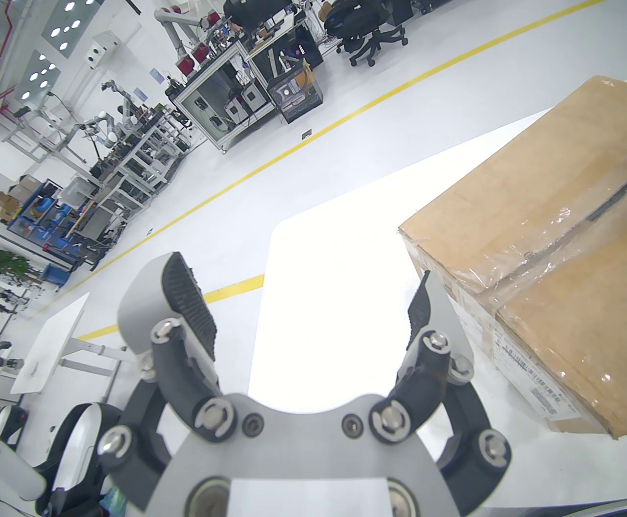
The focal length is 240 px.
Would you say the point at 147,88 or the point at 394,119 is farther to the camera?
the point at 147,88

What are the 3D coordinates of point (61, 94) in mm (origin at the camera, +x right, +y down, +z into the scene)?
(-5839, -4009, 4970)

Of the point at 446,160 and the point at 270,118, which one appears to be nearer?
the point at 446,160

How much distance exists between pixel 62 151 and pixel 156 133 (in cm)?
192.9

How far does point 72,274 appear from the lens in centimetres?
484.4

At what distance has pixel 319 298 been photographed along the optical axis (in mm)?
490

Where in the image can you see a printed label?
(532, 378)

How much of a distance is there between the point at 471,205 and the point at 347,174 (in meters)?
1.518

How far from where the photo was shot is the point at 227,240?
2.081 m

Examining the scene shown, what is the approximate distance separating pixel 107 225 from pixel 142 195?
3.027 ft

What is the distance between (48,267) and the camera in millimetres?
4560

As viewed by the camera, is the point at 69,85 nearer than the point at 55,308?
No

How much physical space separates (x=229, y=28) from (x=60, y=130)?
12.702 ft

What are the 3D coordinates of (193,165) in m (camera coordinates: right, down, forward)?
(-1.927, -1.655, 3.972)

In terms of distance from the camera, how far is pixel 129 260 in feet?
10.633

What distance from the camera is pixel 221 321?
156.3cm

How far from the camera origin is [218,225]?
2299mm

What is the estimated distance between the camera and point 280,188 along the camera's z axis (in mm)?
2027
